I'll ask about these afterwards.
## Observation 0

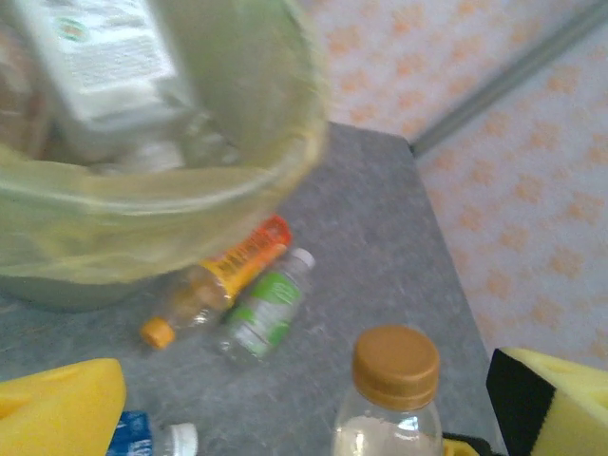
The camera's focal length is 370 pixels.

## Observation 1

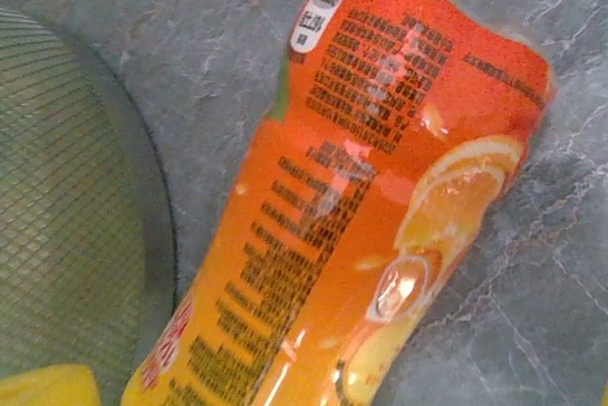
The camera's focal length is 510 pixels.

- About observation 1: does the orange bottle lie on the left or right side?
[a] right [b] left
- [a] right
